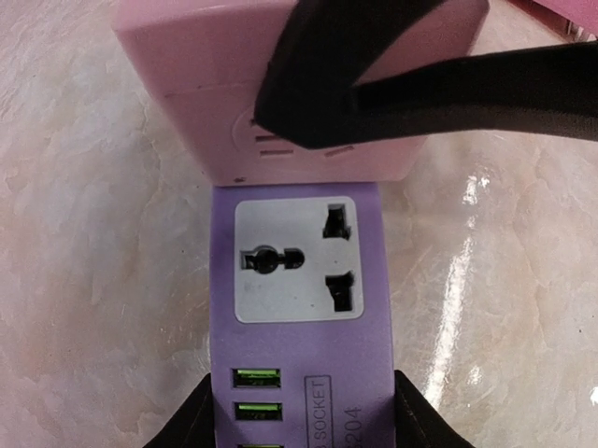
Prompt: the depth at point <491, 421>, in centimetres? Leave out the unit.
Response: 9.6

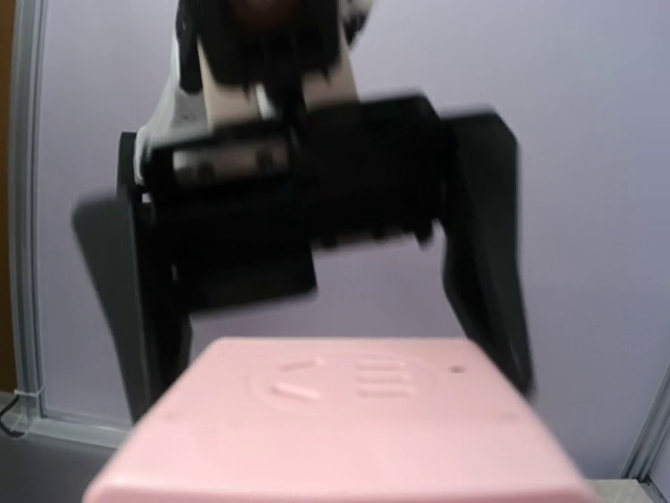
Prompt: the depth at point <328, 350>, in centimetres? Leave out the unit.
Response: 10.2

